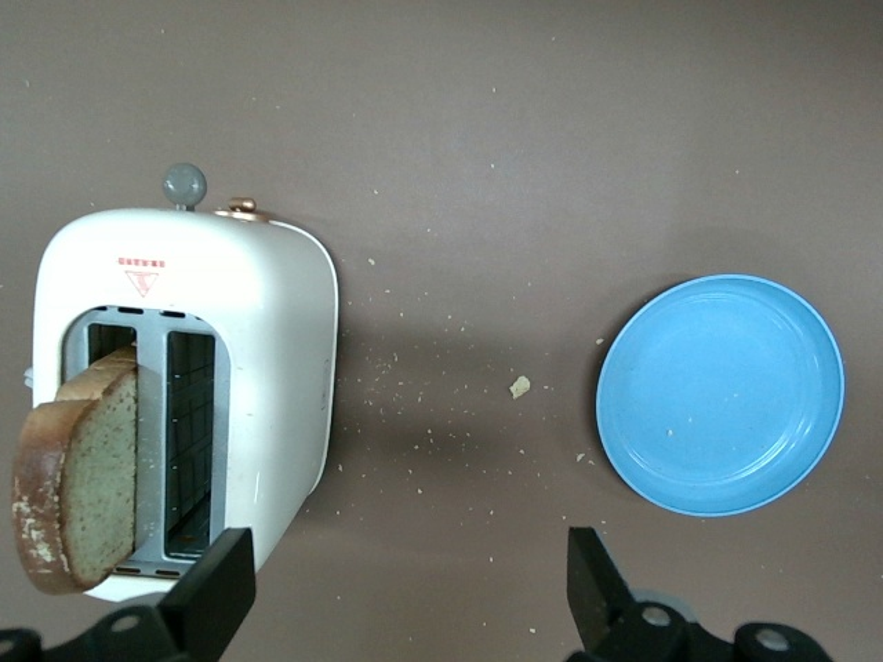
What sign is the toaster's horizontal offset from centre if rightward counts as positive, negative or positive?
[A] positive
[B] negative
B
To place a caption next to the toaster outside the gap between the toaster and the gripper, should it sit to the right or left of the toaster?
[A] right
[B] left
B
